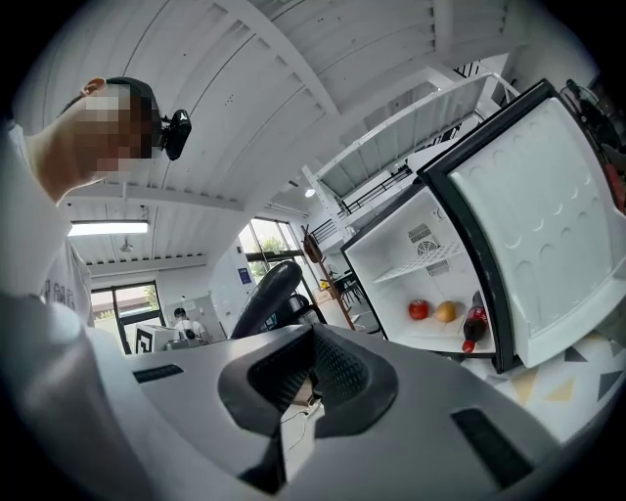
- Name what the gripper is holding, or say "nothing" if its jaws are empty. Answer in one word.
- Nothing
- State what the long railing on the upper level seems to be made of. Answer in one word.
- Metal
- Identify the one closer to the camera: point 442,316 or point 334,370.
- Point 334,370.
- How far back from the spot at 266,294 is point 182,297 along the optical axis?
- 1871 millimetres.
- Check whether the distance from the camera to point 444,249 is below 600 millimetres. Yes or no?
- Yes.
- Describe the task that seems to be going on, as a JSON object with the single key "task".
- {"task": "putting items into or taking items out of a small fridge"}
